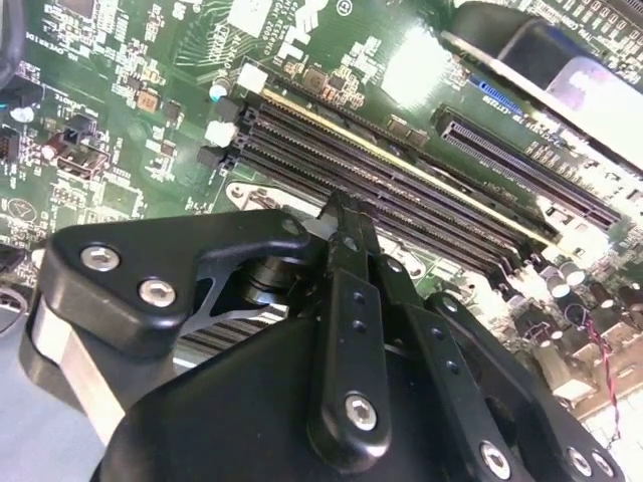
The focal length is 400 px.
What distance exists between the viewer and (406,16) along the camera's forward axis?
132 millimetres

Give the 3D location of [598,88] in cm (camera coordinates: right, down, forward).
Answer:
(5.5, -3.0, 7.8)

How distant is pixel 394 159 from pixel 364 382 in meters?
0.109

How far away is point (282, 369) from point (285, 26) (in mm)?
115

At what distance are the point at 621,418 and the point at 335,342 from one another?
0.200 m

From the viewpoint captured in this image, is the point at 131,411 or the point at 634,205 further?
the point at 634,205

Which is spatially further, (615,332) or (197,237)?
(615,332)

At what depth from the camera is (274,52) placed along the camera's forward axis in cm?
14.0

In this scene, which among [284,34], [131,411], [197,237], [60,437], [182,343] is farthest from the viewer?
[182,343]

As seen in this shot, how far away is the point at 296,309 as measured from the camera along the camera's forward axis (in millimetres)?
109

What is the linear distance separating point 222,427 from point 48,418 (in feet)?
0.585

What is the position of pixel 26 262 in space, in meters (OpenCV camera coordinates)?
(-0.150, 0.012, 0.201)

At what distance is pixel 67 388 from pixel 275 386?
1.62 inches

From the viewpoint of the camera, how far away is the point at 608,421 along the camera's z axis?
0.198 meters

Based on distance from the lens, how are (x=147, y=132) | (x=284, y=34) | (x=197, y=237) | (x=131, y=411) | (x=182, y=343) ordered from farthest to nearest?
1. (x=182, y=343)
2. (x=147, y=132)
3. (x=284, y=34)
4. (x=197, y=237)
5. (x=131, y=411)

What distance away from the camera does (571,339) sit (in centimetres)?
21.4

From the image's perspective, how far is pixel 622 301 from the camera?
20.0 cm

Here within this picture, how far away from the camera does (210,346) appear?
0.230m

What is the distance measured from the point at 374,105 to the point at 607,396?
0.623 ft

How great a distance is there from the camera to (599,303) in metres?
0.194

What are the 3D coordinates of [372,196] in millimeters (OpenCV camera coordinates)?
(22, -18, 169)

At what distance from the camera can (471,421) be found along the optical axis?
0.069m

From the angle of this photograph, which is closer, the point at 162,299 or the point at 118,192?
the point at 162,299
